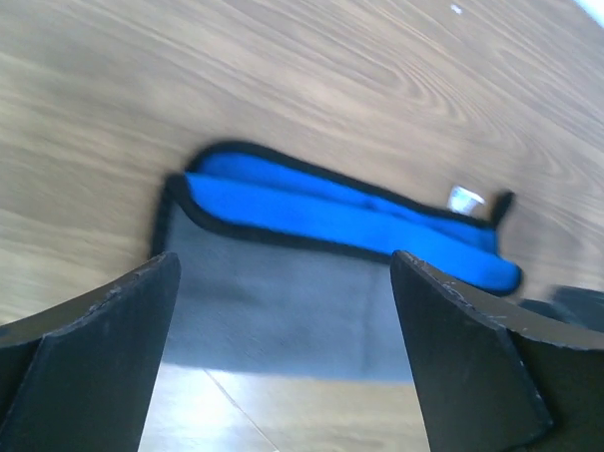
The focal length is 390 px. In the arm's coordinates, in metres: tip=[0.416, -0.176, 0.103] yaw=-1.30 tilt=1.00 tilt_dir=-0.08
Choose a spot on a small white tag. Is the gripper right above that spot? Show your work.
Small white tag: pixel (462, 200)
Going straight down, the gripper lands at: (213, 244)
Error right in the picture: about 0.214 m
Error up in the picture: about 0.029 m
Picture right, in the arm's axes = (cos(yaw), sin(yaw)) = (cos(-1.30), sin(-1.30)) = (0.267, -0.964)
Picture up, in the arm's axes = (-sin(yaw), cos(yaw)) = (0.964, 0.267)
Move = error right * picture right + error up * picture up = 0.214 * (0.267, -0.964) + 0.029 * (0.964, 0.267) = (0.085, -0.199) m
Goal = tip + move = (0.416, -0.176) + (0.085, -0.199) = (0.501, -0.375) m
Distance to move = sqrt(0.085^2 + (-0.199)^2) = 0.216 m
Lined up (within 0.02 m)? 0.216 >= 0.02, so no
